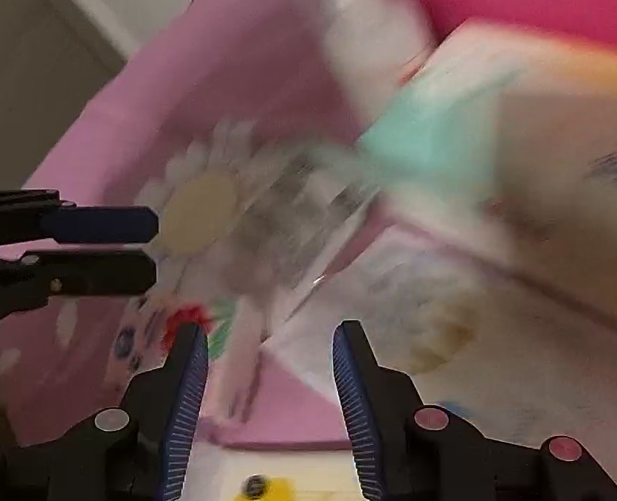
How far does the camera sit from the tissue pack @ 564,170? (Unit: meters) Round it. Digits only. 0.12
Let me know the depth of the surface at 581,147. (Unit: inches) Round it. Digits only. 5
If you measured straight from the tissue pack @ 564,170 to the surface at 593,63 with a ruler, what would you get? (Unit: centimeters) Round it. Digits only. 5
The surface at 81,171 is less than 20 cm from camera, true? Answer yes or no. no
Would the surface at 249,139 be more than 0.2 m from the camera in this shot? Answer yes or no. yes
